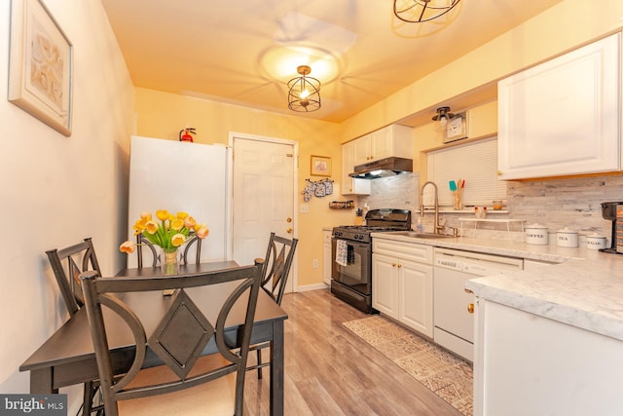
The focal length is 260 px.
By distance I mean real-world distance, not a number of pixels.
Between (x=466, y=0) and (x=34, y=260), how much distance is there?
8.60 ft

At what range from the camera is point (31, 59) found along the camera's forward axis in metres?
0.92

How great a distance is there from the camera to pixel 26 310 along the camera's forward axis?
0.91m

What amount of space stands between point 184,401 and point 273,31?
234 cm

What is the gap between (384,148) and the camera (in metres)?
3.19

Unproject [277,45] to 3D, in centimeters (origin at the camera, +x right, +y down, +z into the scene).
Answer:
(-28, -136, 217)

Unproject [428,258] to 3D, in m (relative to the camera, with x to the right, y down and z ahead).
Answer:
(1.01, 0.43, 2.23)

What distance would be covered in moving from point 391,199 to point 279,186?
5.09ft

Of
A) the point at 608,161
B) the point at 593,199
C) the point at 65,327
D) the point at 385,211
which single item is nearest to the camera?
the point at 65,327

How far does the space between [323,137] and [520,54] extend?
2493mm

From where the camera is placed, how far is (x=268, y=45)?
7.11ft

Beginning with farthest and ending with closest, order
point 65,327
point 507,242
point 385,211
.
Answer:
1. point 385,211
2. point 507,242
3. point 65,327

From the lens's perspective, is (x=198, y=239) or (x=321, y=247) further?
(x=321, y=247)

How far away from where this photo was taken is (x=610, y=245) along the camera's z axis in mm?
1620

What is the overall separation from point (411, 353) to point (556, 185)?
5.61 feet

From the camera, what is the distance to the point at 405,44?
83.6 inches

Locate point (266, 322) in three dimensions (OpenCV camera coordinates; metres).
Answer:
(-0.18, 0.46, 1.03)

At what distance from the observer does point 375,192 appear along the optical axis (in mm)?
3885

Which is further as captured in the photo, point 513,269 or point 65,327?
point 513,269

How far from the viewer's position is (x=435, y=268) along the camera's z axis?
216 centimetres

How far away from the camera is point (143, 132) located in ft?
9.55

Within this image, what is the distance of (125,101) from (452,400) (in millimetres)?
3488

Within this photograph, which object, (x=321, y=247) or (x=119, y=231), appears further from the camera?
(x=321, y=247)
